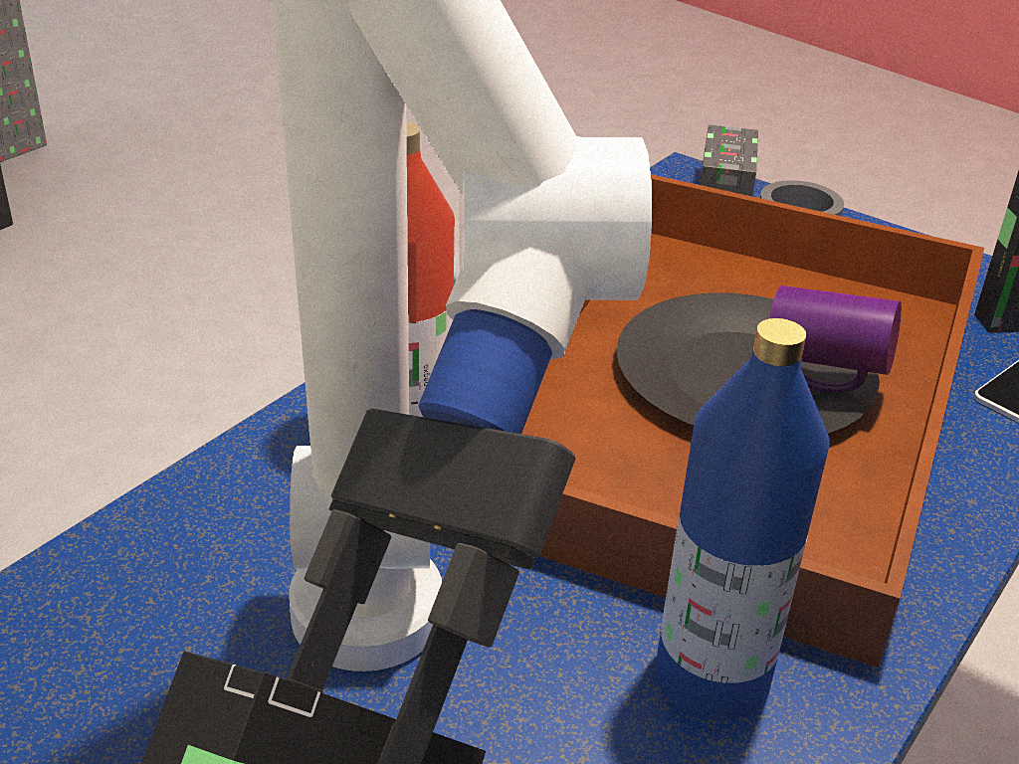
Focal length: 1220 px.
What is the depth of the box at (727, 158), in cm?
149.1
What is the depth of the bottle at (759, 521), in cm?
78.8
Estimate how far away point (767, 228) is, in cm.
143.8
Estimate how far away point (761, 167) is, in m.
3.62
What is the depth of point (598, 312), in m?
1.35
